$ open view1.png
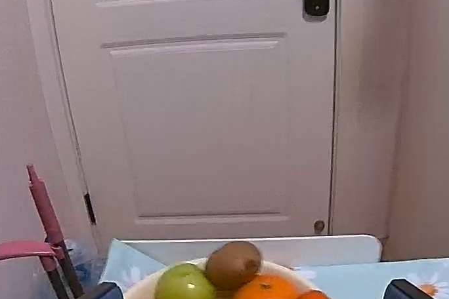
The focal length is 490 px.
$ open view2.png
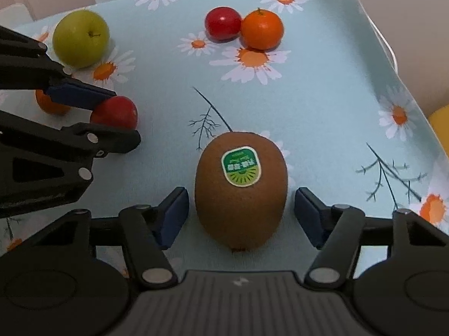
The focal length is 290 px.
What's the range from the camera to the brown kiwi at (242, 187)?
Approximately 118 mm.

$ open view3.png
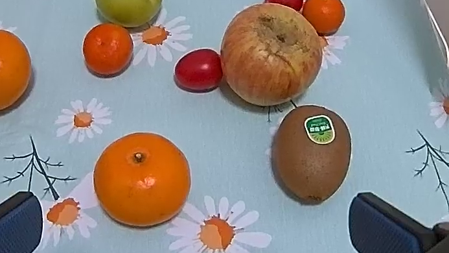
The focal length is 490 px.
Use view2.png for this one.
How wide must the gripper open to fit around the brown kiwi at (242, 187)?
The brown kiwi at (242, 187): about 41 mm.

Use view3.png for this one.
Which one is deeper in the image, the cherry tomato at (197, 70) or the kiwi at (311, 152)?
The cherry tomato, it's more distant.

